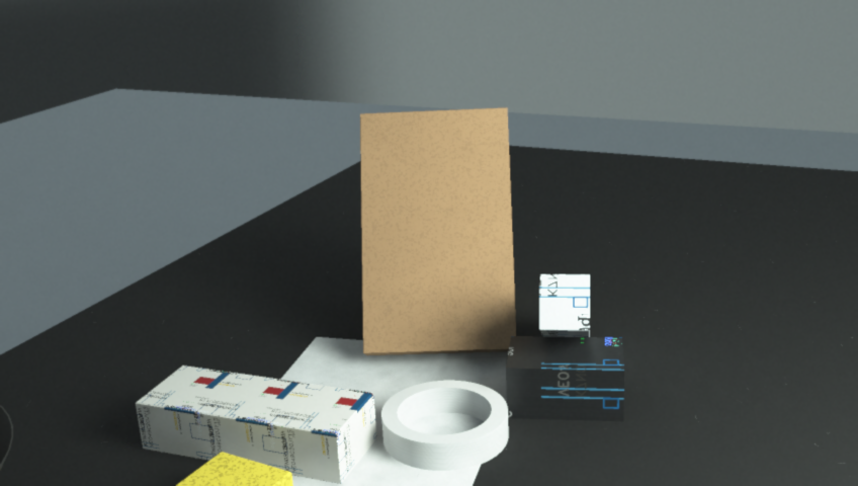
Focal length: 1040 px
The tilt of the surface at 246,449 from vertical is 0 degrees.
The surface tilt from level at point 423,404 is 90 degrees.
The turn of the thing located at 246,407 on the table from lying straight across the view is 21 degrees.
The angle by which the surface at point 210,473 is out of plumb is 90 degrees.
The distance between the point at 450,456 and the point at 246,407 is 16.5cm.
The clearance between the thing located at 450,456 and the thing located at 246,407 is 0.5cm.
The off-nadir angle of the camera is 70 degrees.
